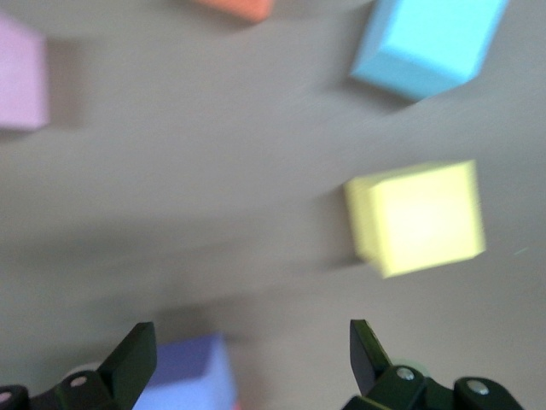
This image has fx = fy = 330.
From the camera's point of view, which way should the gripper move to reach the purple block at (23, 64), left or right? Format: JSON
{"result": "left"}
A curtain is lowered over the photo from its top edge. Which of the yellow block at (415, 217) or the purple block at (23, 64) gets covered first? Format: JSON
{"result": "the purple block"}
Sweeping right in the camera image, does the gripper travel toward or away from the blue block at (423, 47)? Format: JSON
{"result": "toward"}
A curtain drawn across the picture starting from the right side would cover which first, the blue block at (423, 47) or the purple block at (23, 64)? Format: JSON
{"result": "the blue block"}
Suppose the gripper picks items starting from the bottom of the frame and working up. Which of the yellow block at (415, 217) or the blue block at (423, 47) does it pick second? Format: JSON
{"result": "the blue block"}
